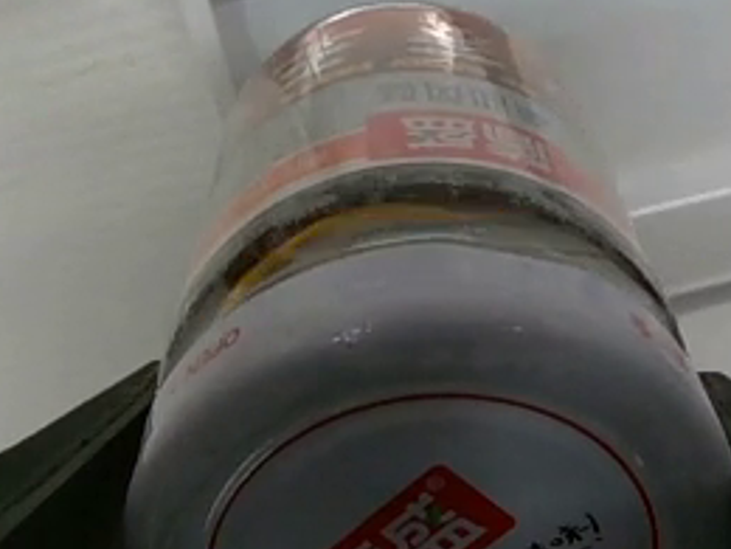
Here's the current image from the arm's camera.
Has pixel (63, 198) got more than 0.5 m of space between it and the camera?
nope
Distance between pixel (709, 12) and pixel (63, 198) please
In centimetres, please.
14.4 cm
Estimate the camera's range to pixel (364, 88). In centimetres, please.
14.0 cm
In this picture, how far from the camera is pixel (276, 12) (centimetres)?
22.4 cm
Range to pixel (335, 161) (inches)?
4.8 in
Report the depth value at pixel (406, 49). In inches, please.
6.0 in
